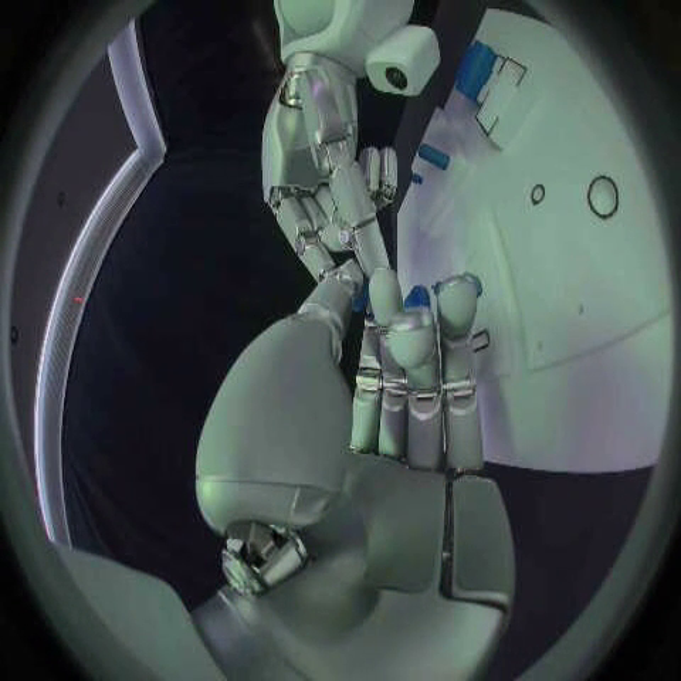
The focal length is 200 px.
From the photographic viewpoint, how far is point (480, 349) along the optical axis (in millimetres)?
132

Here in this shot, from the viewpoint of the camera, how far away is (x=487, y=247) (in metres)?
0.13

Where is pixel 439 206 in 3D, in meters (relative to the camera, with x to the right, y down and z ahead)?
(0.125, -0.138, 0.206)

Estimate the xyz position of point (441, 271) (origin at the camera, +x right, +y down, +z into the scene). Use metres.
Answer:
(0.118, -0.064, 0.204)

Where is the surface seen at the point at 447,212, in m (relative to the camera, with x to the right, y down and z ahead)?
(0.125, -0.121, 0.188)

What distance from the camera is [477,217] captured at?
13.9 centimetres

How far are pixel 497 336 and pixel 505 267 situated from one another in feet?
0.14

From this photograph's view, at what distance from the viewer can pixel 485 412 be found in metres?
0.12

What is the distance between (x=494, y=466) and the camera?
104mm

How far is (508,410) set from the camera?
0.10m

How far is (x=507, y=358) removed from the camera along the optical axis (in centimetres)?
10.6

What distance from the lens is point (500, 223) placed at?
0.359 feet

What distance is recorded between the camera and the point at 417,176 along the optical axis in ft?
0.80
